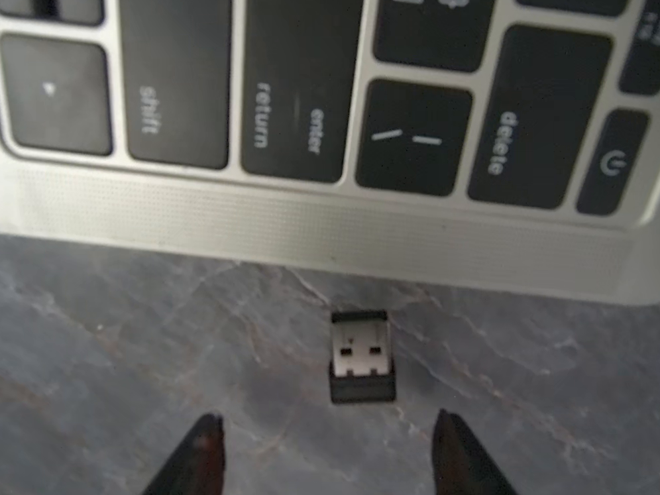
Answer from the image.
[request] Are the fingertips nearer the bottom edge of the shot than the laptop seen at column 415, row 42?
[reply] yes
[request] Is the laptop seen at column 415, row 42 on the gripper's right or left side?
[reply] right
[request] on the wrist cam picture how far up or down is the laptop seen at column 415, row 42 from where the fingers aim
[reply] 7.7 cm up
